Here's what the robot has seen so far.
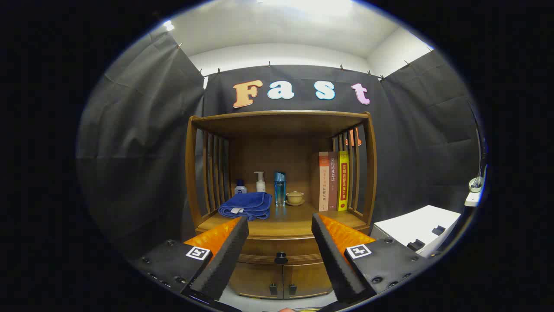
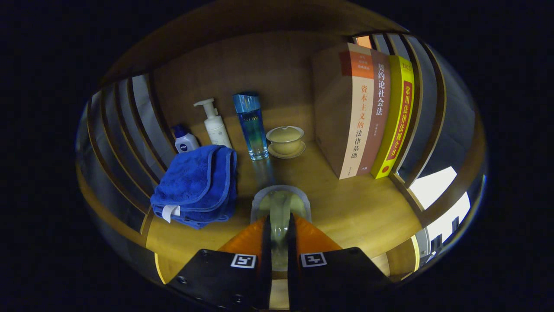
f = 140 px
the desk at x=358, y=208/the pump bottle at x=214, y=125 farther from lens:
the pump bottle
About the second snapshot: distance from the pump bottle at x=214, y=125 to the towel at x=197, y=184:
18.6 cm
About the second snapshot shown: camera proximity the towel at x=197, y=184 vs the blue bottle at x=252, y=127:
the towel
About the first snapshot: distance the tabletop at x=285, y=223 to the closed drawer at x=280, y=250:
11.6 cm
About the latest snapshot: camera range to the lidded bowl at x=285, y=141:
30.5 cm
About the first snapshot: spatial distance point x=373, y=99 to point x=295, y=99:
90.8 cm
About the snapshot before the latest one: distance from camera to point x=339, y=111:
117.9 cm
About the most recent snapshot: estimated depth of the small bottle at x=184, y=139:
31.8 cm
